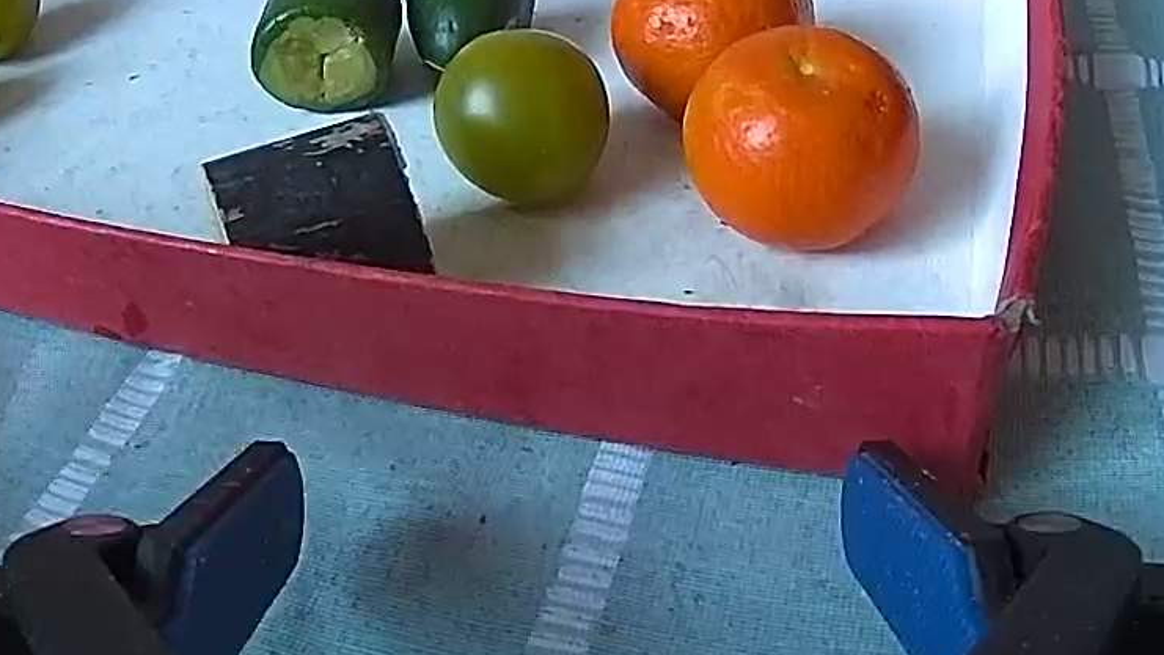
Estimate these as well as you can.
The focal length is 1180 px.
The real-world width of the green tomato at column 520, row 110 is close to 3.6 cm.
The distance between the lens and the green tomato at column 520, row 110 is 22.7 cm.
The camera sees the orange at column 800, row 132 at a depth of 20.6 cm.
